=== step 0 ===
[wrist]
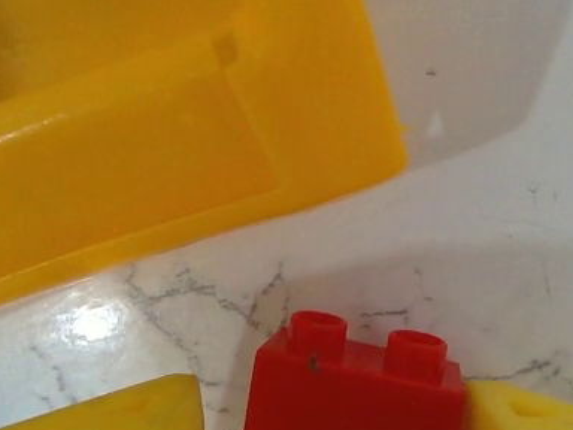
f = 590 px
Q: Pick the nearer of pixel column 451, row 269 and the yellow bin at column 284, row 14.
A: yellow bin at column 284, row 14
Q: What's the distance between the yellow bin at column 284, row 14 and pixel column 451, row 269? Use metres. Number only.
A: 0.059
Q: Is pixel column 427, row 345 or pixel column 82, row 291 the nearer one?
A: pixel column 427, row 345
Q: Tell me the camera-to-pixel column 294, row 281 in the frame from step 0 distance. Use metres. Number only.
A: 0.104
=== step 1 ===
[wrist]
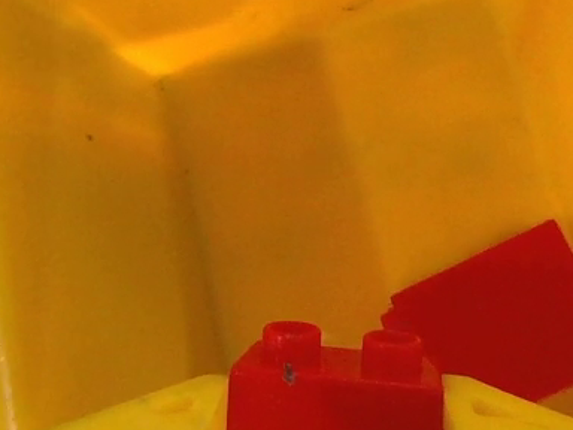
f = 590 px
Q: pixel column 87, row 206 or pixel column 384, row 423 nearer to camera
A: pixel column 384, row 423
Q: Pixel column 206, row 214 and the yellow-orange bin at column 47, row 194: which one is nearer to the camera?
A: yellow-orange bin at column 47, row 194
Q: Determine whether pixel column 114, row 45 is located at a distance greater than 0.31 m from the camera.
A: no
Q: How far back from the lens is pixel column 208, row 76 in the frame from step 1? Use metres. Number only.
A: 0.175
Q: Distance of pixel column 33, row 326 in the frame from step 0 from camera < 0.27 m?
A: yes
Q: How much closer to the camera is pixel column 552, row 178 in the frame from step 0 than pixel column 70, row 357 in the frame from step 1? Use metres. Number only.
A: 0.022
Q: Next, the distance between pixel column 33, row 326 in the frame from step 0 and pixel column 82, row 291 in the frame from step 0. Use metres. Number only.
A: 0.012
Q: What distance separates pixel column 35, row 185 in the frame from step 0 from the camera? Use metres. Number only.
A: 0.070
